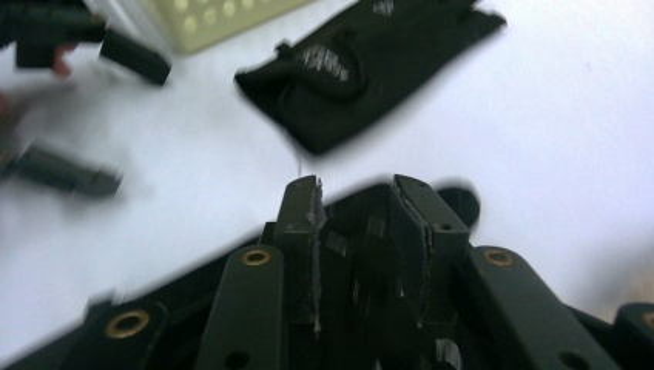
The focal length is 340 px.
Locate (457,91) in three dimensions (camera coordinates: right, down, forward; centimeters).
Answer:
(8.3, -5.9, 21.3)

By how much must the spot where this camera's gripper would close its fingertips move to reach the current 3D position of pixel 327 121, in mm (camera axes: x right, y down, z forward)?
(-8, -43, 81)

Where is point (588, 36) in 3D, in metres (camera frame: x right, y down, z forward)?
(0.185, -0.105, 0.235)

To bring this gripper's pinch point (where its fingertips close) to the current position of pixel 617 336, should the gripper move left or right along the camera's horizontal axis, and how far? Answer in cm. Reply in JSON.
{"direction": "right", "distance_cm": 4.1}

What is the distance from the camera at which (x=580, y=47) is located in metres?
0.23

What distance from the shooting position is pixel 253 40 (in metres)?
0.25

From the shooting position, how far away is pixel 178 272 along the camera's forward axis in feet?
0.53

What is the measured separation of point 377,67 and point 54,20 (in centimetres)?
18.6

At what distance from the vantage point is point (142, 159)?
0.647 feet

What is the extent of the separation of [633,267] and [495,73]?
13.4cm

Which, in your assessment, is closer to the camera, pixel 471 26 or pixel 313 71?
pixel 313 71

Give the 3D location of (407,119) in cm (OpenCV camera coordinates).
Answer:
(4.9, -3.9, 20.2)

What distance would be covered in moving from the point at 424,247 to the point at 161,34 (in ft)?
0.89

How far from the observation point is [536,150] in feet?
0.61

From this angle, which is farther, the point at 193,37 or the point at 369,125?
the point at 193,37

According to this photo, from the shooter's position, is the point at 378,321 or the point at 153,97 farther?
the point at 153,97

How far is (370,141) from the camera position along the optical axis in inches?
7.69

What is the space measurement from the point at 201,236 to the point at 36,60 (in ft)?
0.51

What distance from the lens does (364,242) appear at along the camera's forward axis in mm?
152

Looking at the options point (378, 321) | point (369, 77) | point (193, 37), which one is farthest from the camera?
point (193, 37)

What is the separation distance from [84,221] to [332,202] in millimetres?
133

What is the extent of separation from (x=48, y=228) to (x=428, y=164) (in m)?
0.20

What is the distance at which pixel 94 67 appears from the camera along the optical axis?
0.24 meters

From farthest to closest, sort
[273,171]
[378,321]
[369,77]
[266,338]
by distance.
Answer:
[369,77] > [273,171] > [378,321] > [266,338]

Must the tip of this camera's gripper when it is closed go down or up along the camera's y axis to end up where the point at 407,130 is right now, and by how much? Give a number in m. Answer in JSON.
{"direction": "up", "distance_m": 0.039}

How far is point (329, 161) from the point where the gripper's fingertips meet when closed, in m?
0.08

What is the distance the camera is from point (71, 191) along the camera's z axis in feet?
0.56
